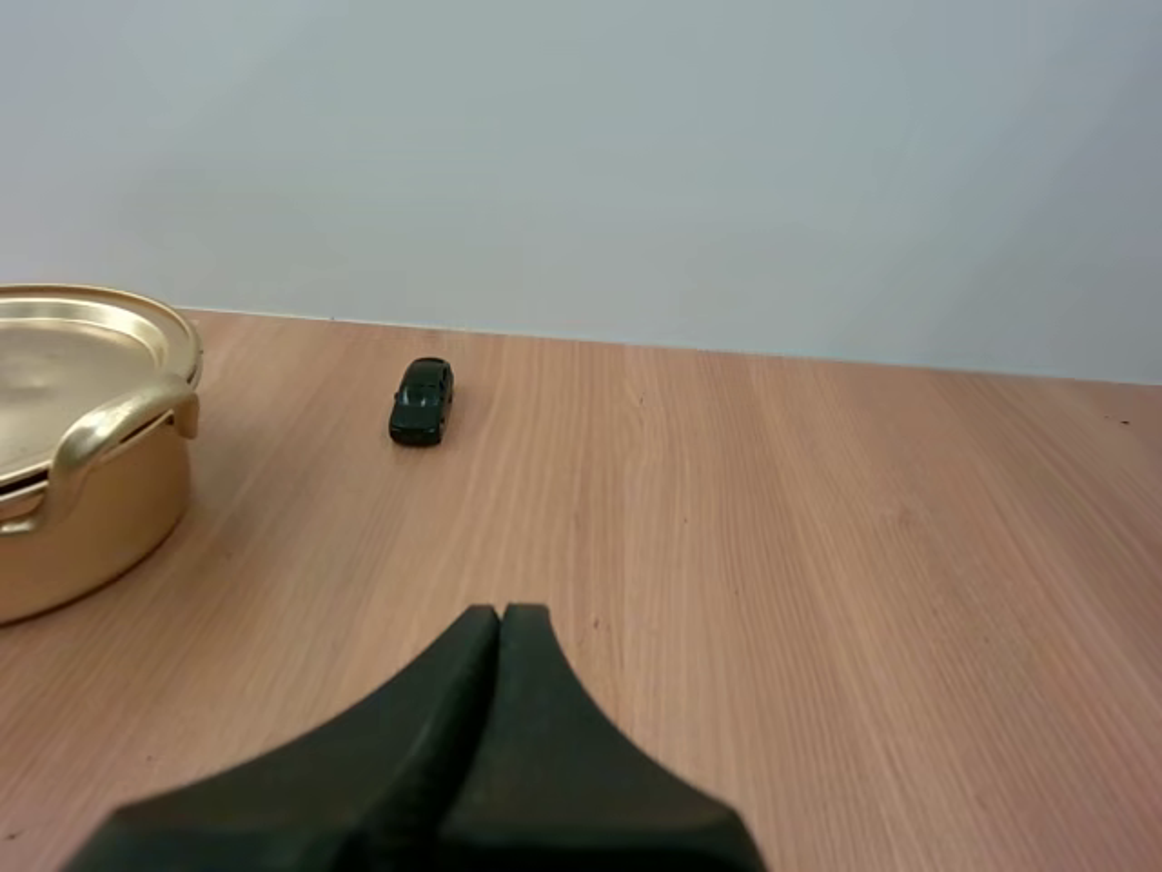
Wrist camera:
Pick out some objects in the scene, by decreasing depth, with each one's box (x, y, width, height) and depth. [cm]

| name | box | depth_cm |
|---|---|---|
| black toy car | [389, 358, 65, 87] | 37.9 |
| gold metal pot | [0, 285, 202, 336] | 26.5 |

